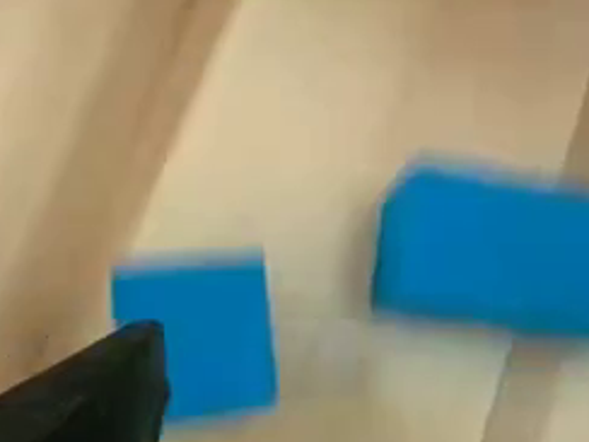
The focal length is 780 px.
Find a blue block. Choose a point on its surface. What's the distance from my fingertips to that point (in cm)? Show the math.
Where the fingertips would meet: pixel (397, 357), depth ~ 11.0 cm
Blue block: pixel (541, 259), depth ~ 16.9 cm
Ahead = object depth - fingertip depth = 16.9 - 11.0 = 5.9 cm
Right of the fingertips ~ 3.7 cm
Down from the fingertips ~ -1.1 cm
Distance = sqrt(ahead**2 + right**2 + down**2) = sqrt(5.9**2 + 3.7**2 + (-1.1)**2) = 7.1 cm
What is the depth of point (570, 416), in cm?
18.9
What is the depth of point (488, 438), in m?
0.185
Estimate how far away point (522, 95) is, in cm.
20.4
